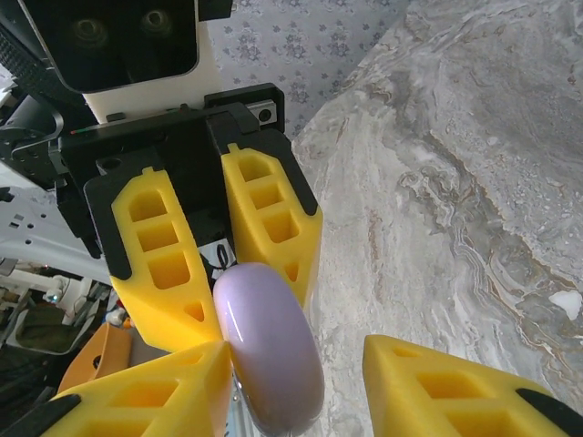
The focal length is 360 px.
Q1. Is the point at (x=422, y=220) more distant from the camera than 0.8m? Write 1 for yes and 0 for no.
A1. 0

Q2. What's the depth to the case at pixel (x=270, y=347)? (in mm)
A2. Maybe 84mm.

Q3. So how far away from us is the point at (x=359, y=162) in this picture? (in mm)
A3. The point at (x=359, y=162) sits about 516mm away.

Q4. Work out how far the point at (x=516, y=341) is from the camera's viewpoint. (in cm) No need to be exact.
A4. About 27cm.

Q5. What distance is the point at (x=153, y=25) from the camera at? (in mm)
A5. It's about 100mm away.

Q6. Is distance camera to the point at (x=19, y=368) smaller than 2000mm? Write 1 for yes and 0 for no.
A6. 0

